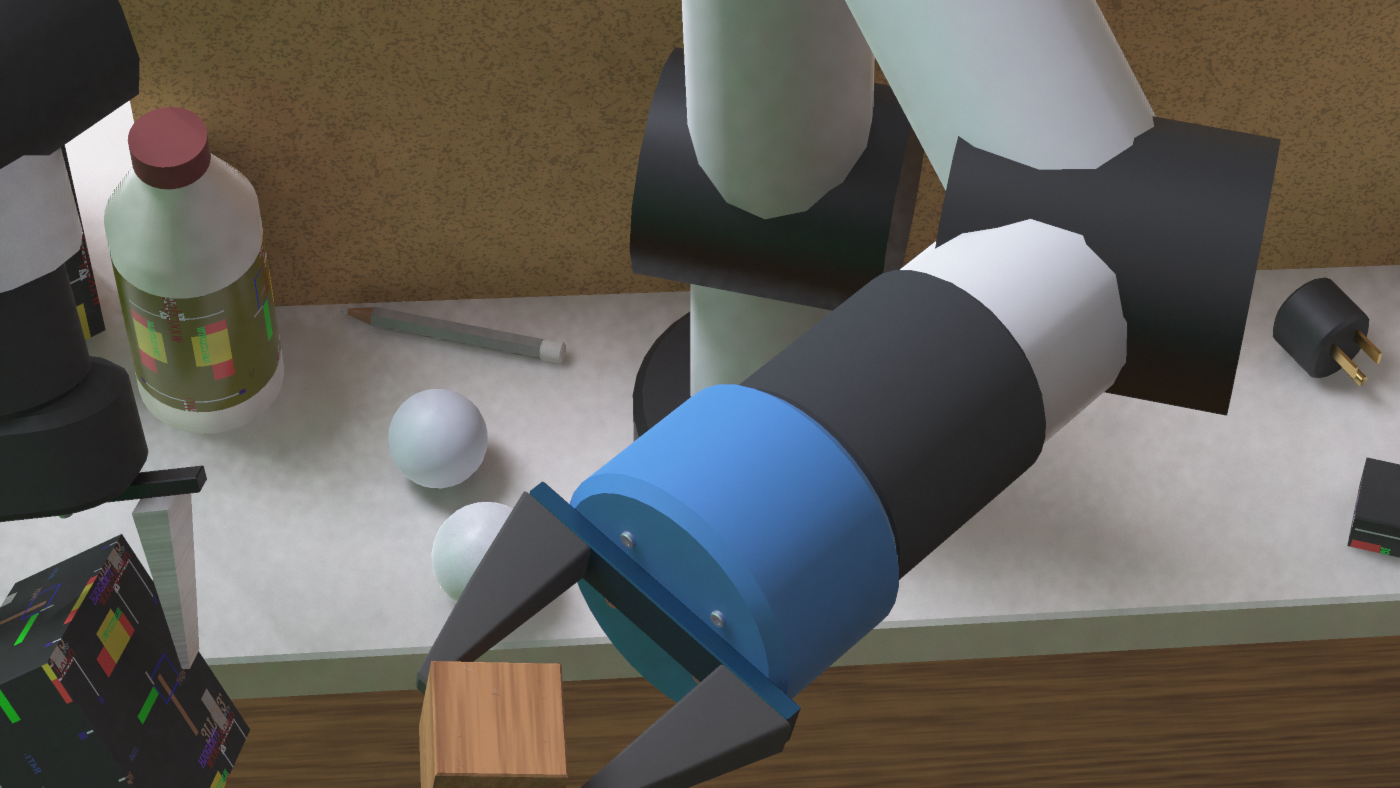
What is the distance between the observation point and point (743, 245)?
1273 mm

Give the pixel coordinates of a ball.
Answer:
(438, 438)

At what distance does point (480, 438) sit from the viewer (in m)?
1.407

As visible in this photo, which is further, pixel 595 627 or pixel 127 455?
pixel 595 627

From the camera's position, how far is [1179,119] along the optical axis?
1413 millimetres

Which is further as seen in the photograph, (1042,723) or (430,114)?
(1042,723)

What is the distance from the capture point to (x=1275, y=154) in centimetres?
104.9

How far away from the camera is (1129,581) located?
1400mm

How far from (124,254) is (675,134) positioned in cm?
23.6

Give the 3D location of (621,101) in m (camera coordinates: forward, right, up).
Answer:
(1.388, -0.031, 0.115)

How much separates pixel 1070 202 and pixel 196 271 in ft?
1.445

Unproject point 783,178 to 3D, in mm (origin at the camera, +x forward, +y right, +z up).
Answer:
(1244, 29, 76)

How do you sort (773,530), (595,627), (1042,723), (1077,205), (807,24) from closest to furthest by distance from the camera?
(773,530), (1077,205), (807,24), (595,627), (1042,723)

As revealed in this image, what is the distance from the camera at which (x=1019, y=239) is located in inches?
40.66

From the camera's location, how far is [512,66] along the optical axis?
1368 millimetres

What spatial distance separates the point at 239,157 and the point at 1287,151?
42.1 centimetres

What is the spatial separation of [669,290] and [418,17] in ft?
0.648

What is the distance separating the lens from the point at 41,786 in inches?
47.41

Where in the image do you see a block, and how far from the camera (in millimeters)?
(493, 726), 924 millimeters
